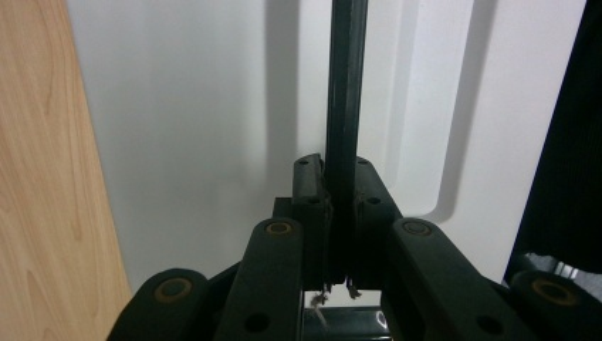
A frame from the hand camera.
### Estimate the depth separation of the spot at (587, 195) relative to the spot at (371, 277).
0.203 meters

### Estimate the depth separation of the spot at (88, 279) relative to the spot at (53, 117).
0.055 meters

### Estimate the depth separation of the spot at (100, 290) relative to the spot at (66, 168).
0.045 meters

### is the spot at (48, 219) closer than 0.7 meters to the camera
Yes

